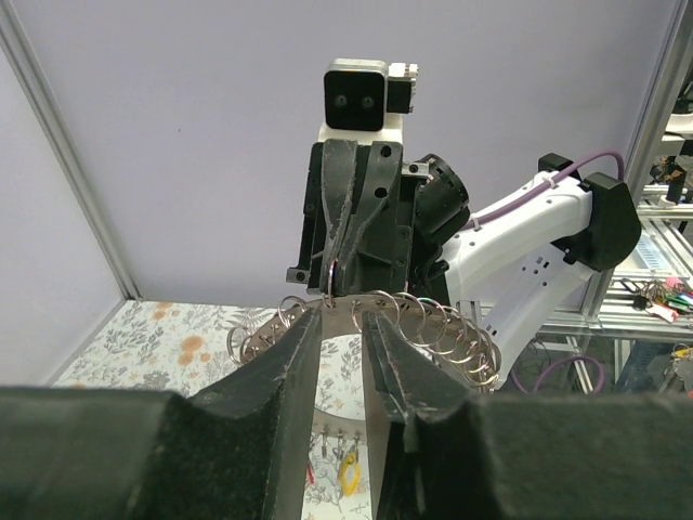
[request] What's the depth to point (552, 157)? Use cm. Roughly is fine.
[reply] It's 46 cm away.
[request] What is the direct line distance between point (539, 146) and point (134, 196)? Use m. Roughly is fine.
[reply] My estimate is 0.78 m.
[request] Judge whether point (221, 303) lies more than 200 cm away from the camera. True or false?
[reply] False.
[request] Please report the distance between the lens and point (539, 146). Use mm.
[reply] 684 mm.
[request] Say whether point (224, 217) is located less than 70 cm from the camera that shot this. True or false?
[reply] False.
